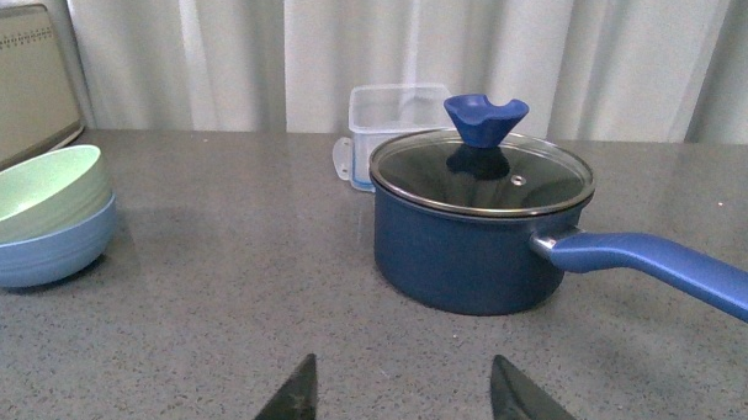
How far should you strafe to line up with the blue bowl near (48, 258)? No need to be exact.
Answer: 23 centimeters to the left
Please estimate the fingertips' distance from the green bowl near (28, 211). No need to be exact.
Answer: 33 centimeters
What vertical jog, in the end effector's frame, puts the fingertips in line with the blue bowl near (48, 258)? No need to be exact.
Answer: 11 centimeters down
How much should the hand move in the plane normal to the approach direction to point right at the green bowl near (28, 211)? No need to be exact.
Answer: 23 centimeters to the left, 7 centimeters down
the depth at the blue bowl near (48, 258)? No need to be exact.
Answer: 36 centimeters
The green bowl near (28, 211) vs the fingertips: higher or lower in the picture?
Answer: higher
